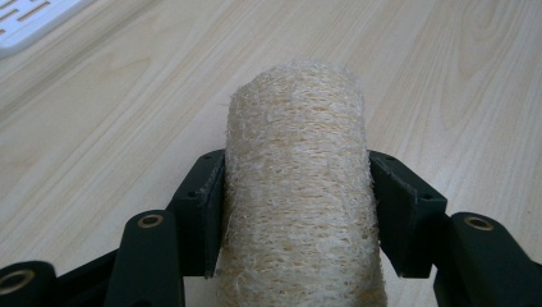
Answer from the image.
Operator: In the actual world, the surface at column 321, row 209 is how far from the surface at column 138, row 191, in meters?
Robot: 0.101
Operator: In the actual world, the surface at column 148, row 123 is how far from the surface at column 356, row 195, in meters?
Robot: 0.119
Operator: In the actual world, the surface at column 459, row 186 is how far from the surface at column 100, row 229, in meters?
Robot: 0.174
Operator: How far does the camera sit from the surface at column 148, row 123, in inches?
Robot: 5.8
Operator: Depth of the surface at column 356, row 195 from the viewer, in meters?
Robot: 0.070
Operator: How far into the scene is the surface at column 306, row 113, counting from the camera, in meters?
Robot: 0.071
